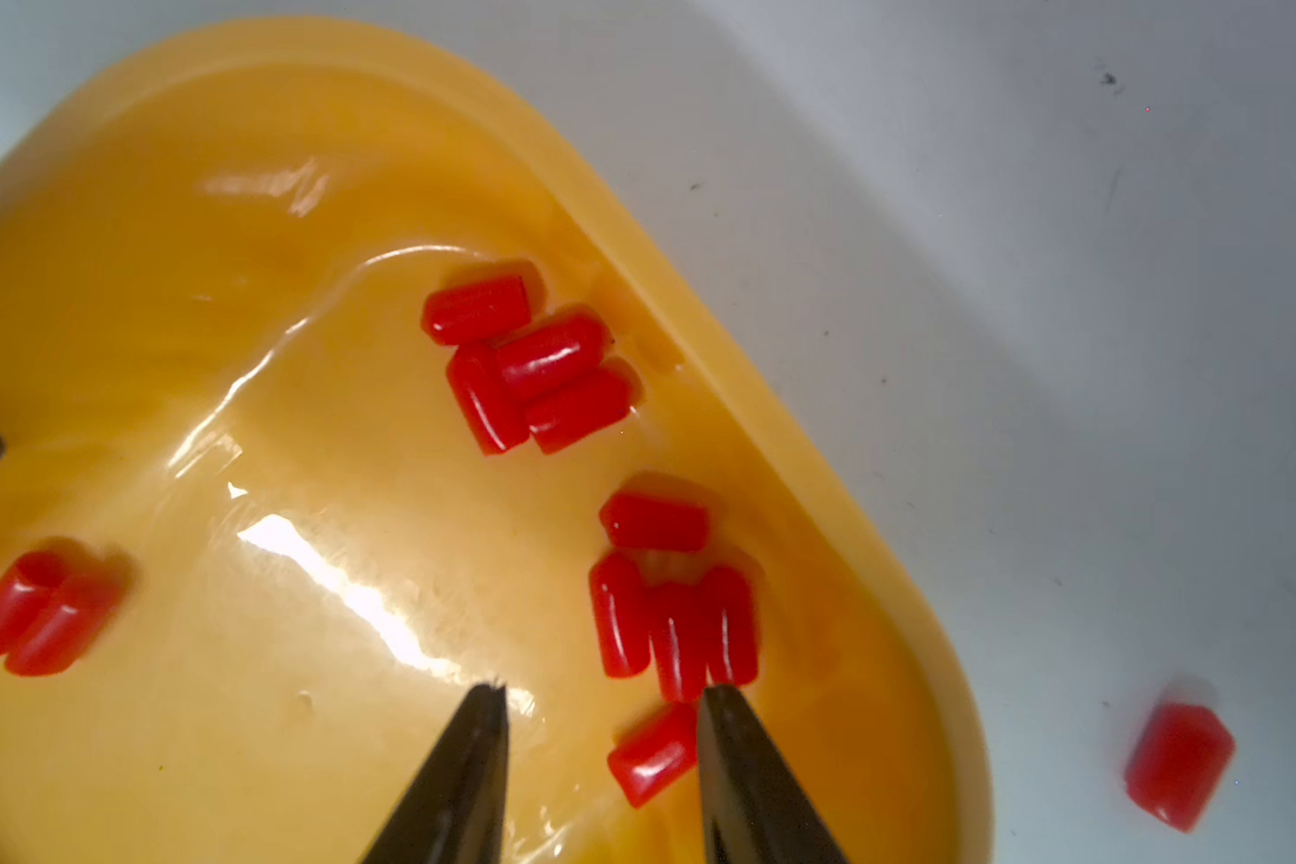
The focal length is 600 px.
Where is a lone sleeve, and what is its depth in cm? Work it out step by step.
Pixel: (1180, 766)
Edges: (1150, 814), (1207, 705)
Apparent size = √((1207 - 1150)² + (814 - 705)²) = 123 px
Actual size ≈ 2.6 cm
Depth = focal length × actual size / apparent size = 600 × 2.6 / 123 = 12.7 cm
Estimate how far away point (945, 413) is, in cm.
13.9
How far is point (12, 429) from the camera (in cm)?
11.8
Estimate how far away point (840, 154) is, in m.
0.139
